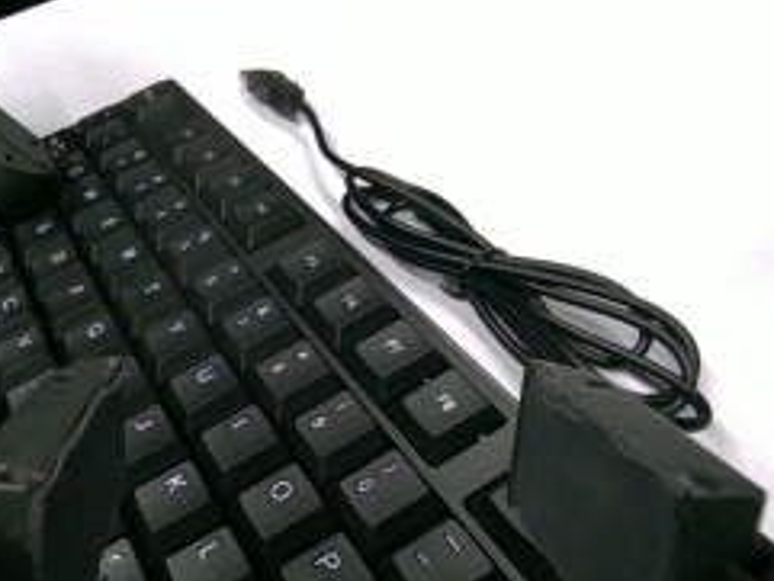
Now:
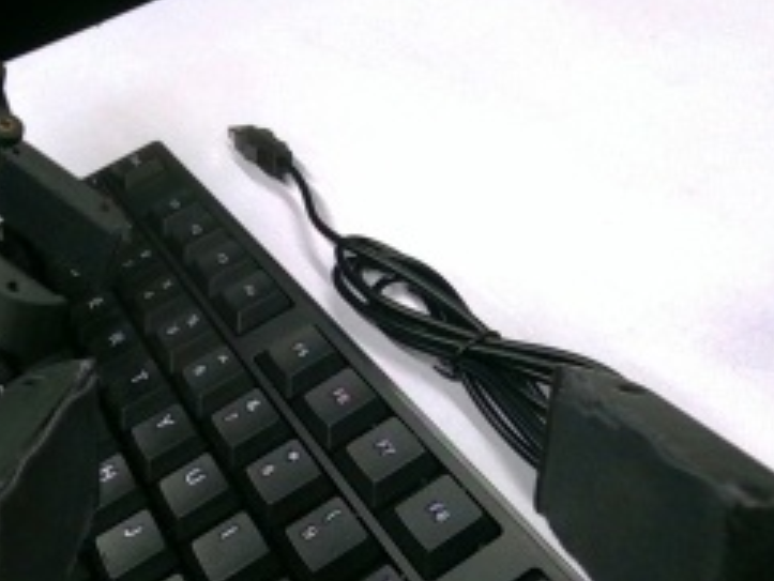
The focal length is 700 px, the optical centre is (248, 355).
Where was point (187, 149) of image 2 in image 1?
[200, 88]
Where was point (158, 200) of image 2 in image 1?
[172, 130]
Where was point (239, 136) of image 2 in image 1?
[251, 78]
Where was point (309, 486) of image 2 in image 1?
[317, 383]
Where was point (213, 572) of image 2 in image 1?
[222, 459]
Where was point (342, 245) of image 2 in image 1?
[353, 174]
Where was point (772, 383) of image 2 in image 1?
[772, 301]
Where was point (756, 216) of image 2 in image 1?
[761, 151]
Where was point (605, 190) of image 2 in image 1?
[613, 127]
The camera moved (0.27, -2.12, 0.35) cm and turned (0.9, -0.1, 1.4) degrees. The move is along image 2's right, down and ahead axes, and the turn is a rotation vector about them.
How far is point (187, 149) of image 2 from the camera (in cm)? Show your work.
Same point in image 1: (200, 88)
Lens distortion: small
Corrected for the turn = (200, 88) rotated by (-0.9, 0.1, -1.4) degrees = (195, 102)
Parallax in y = 102 - 149 = -47 px
Pixels from centre = 102 - 355 = -253 px
Depth = (focal length * move down - pixels from centre * move ahead) / parallax = (700 * (-2.12) - (-253) * 0.35) / (-47) = (-1484 - (-88.55)) / (-47) = -1395.45 / (-47) = 29.7 cm
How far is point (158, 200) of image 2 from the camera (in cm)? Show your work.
Same point in image 1: (172, 130)
Lens distortion: small
Corrected for the turn = (172, 130) rotated by (-0.9, 0.1, -1.4) degrees = (168, 144)
Parallax in y = 144 - 200 = -56 px
Pixels from centre = 144 - 355 = -211 px
Depth = (focal length * move down - pixels from centre * move ahead) / parallax = (700 * (-2.12) - (-211) * 0.35) / (-56) = (-1484 - (-73.85)) / (-56) = -1410.15 / (-56) = 25.2 cm
